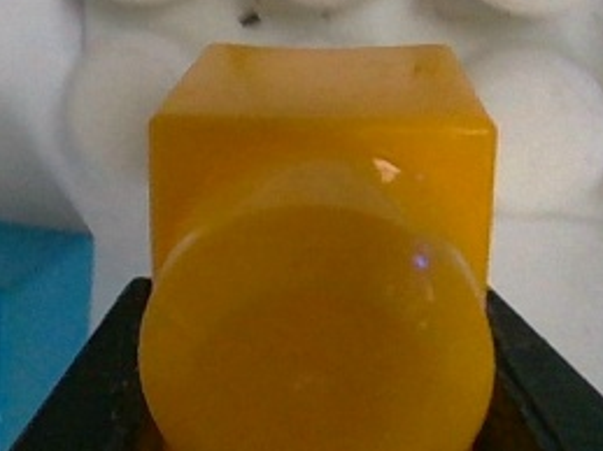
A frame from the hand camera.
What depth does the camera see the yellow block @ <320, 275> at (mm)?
about 70 mm

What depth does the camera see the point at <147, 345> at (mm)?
about 73 mm

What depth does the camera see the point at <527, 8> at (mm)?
about 144 mm

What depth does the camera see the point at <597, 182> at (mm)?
about 164 mm

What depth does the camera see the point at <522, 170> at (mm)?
about 154 mm

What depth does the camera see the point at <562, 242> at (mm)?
about 179 mm

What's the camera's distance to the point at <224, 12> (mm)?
about 167 mm

